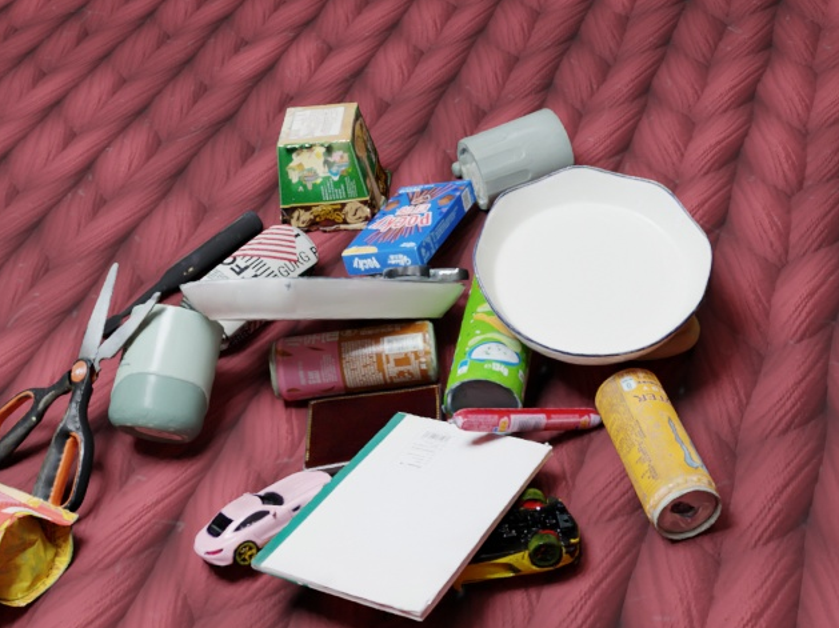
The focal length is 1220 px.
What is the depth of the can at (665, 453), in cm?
98.8
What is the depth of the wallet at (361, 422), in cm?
106.4
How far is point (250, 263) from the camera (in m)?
1.173
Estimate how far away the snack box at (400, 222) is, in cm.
125.1
